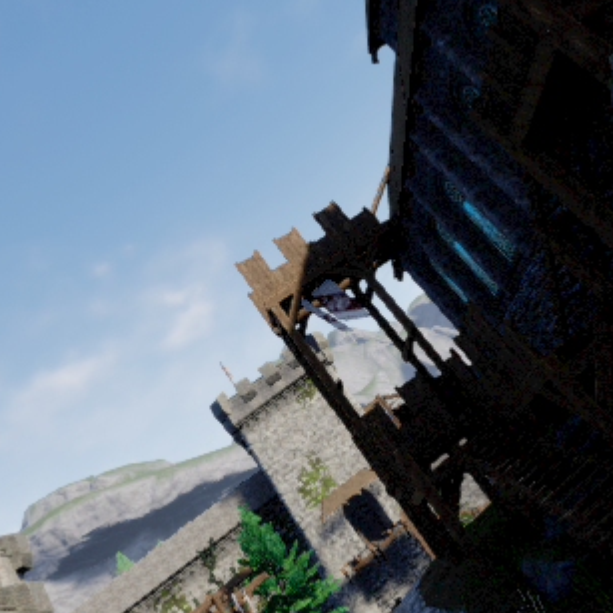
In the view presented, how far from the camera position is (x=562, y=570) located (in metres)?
14.2

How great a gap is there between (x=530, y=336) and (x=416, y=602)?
9.49 metres

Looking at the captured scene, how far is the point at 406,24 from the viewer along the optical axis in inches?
744

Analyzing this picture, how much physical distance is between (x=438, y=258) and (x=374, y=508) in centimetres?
3542

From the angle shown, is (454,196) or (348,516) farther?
(348,516)

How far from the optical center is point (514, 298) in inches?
890

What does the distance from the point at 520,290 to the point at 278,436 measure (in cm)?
3972

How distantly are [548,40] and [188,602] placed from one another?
187ft

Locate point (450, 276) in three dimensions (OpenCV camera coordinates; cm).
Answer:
(594, -138, 2599)

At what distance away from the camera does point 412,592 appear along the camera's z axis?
25.2m

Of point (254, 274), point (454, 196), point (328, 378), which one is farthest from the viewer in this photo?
point (254, 274)

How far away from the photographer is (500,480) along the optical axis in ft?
53.8

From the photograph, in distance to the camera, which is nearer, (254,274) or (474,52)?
(474,52)

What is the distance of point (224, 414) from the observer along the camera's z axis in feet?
194

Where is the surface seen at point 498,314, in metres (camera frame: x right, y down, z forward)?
(7.56, 0.15, 25.00)

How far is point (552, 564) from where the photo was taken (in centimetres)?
1445

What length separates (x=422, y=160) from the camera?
22788 mm

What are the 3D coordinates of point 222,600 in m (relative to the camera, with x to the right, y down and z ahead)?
(-3.66, 12.89, 31.96)

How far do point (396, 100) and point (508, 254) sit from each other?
7.47 meters

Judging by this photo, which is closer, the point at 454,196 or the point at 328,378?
the point at 454,196

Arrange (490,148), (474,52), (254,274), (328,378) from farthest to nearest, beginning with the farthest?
1. (254,274)
2. (328,378)
3. (490,148)
4. (474,52)

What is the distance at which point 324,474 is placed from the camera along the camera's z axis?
57.1 meters

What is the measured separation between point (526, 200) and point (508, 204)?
5.81 ft
